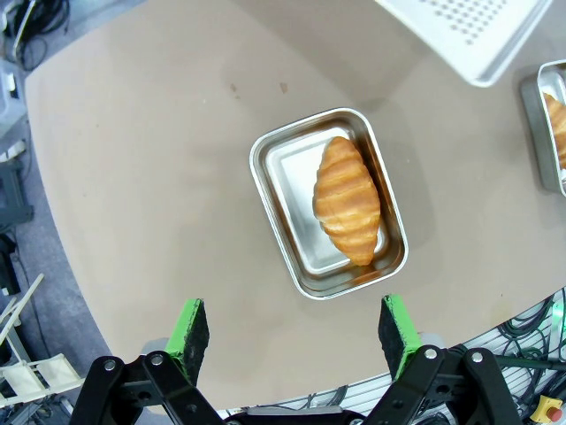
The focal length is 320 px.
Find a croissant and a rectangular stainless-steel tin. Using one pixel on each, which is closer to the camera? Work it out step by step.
Croissant: pixel (347, 198), depth ≈ 32.8 cm
Rectangular stainless-steel tin: pixel (286, 157), depth ≈ 36.4 cm
Depths: 32.8 < 36.4
Closer: croissant
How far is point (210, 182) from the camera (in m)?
0.373
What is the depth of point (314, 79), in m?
0.345
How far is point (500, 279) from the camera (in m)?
0.379
